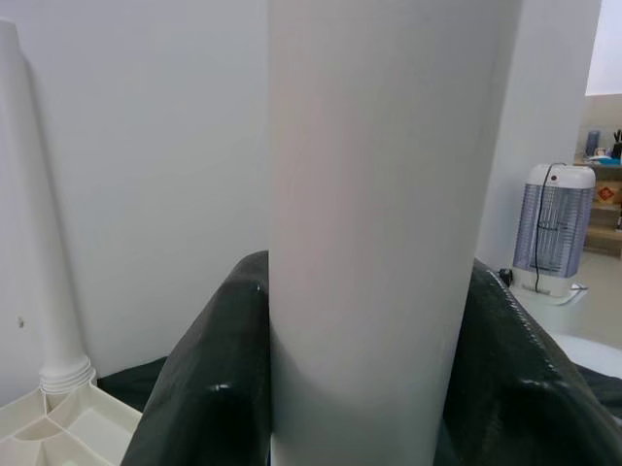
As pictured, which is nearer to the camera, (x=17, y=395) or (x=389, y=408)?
(x=389, y=408)

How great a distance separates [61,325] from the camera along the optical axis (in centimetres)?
48.0

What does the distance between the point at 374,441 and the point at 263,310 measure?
29 millimetres

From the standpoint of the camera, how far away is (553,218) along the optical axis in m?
0.93

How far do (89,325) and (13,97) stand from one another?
0.927 feet

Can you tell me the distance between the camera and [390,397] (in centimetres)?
6.2

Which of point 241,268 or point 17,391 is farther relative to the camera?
point 17,391

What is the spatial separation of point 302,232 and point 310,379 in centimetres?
2.4

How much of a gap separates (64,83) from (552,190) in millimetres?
973

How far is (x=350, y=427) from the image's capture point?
6.4 cm

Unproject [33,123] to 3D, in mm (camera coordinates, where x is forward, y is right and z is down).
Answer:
(426, -305, -117)

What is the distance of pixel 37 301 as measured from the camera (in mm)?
459

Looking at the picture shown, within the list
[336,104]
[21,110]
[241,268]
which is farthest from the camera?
[21,110]

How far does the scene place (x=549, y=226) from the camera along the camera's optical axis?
3.070 feet

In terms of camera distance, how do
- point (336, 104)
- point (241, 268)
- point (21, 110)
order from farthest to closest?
point (21, 110), point (241, 268), point (336, 104)

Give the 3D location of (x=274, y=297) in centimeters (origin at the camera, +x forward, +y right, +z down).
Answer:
(6.5, -0.6, 1.1)

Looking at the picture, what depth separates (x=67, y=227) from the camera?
18.69 inches

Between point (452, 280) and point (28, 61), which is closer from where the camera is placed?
point (452, 280)

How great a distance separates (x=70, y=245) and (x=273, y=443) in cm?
50.0

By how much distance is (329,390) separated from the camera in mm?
61

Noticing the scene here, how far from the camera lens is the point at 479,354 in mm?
61

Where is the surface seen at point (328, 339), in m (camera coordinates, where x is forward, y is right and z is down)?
(0.059, 0.002, 0.016)
